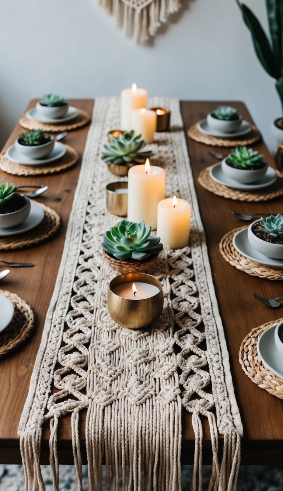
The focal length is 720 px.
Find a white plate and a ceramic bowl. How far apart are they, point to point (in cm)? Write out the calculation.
White plate: pixel (236, 185), depth ≈ 210.1 cm
Ceramic bowl: pixel (243, 172), depth ≈ 207.7 cm
Offset across the image ≈ 3.7 cm
Depth offset = 210.1 − 207.7 = 2.4 cm
Distance = √(offset across the image² + depth offset²) = √(3.7² + 2.4²) = 4.4 cm
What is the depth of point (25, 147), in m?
2.195
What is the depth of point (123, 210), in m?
2.004
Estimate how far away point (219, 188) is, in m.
2.119
